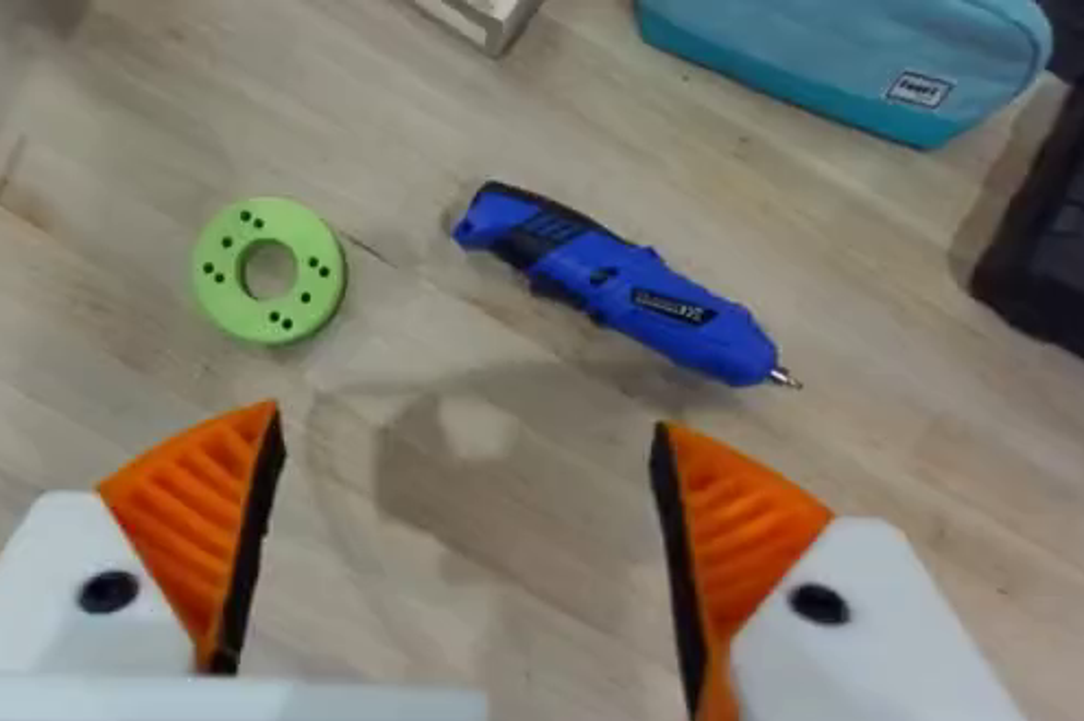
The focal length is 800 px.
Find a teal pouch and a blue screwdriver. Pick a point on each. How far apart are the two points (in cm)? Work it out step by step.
Teal pouch: pixel (905, 66), depth ~ 45.5 cm
Blue screwdriver: pixel (595, 272), depth ~ 46.2 cm
Difference in the image plane ~ 21.1 cm
Depth difference = 46.2 - 45.5 = 0.7 cm
Straight-line distance = sqrt(difference in the image plane**2 + depth difference**2) = sqrt(21.1**2 + 0.7**2) = 21.1 cm
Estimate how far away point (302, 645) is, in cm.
49.7
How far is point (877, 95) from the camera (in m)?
0.474
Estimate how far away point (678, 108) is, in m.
0.504
